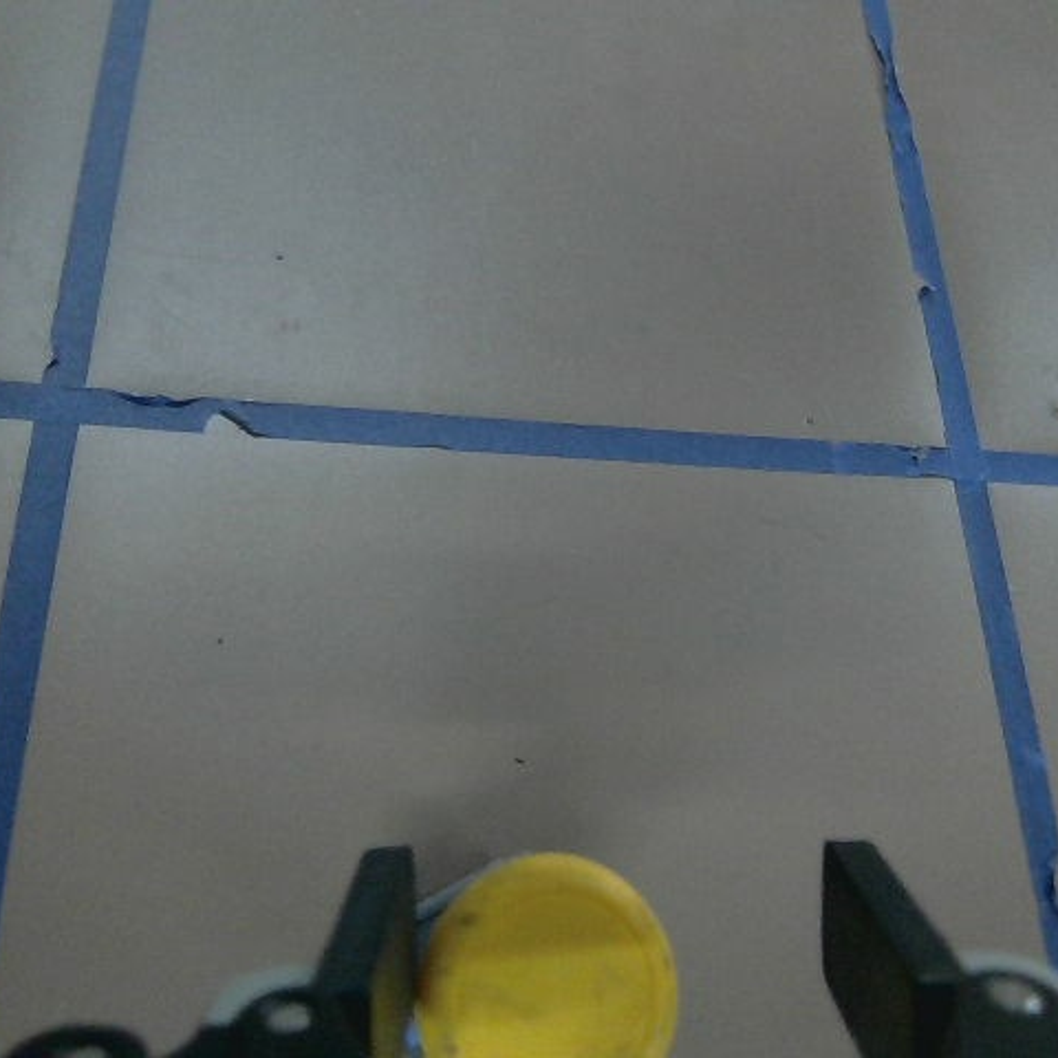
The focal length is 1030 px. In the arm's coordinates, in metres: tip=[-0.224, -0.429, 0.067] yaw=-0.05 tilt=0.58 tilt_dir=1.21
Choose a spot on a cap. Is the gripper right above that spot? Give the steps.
Cap: pixel (545, 966)
Going straight down, the gripper lands at: (615, 898)
Gap right in the image ≈ -0.011 m
Gap up in the image ≈ -0.011 m
Image right, in the arm's axes = (cos(yaw), sin(yaw)) = (cos(-0.05), sin(-0.05)) = (0.999, -0.050)
Image up, in the arm's axes = (-sin(yaw), cos(yaw)) = (0.050, 0.999)
Move = gap right × image right + gap up × image up = -0.011 × (0.999, -0.050) + (-0.011) × (0.050, 0.999) = (-0.012, -0.010) m
New position = tip + move = (-0.224, -0.429) + (-0.012, -0.010) = (-0.236, -0.439) m
Length of the move = √((-0.012)² + (-0.010)²) = 0.016 m
Lined up (within 0.02 m)? 0.016 < 0.02, so yes
